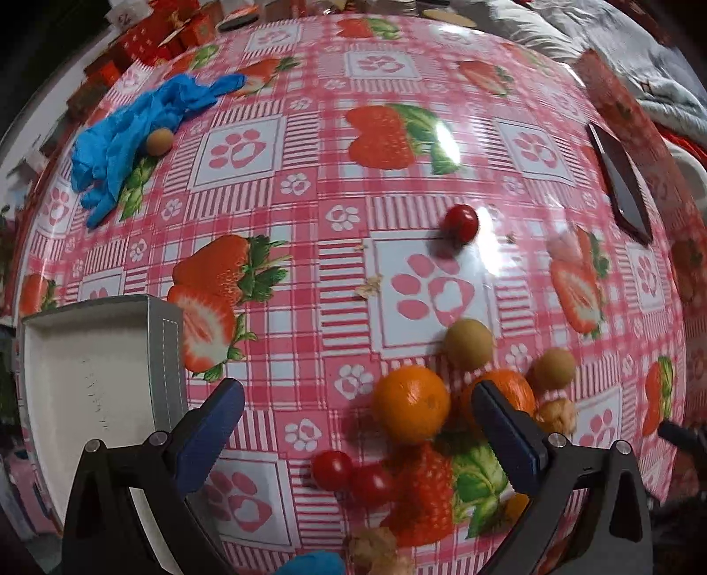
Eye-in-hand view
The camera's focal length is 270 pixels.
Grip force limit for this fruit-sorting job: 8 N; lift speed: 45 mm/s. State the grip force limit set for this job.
The grip force limit is 8 N.
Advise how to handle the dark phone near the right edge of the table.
Grip the phone lightly by its side edges and avoid pressing on its flat face.
How far off is the surface at (457, 162) from whoever took this picture?
17 cm
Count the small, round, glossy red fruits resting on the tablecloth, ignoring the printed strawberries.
There are three small, round, glossy red fruits on the tablecloth.
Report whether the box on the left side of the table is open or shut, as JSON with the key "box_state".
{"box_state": "open"}
Please tell me the depth of the tan fruit seen at (158, 141) as seen from the camera.
16 cm
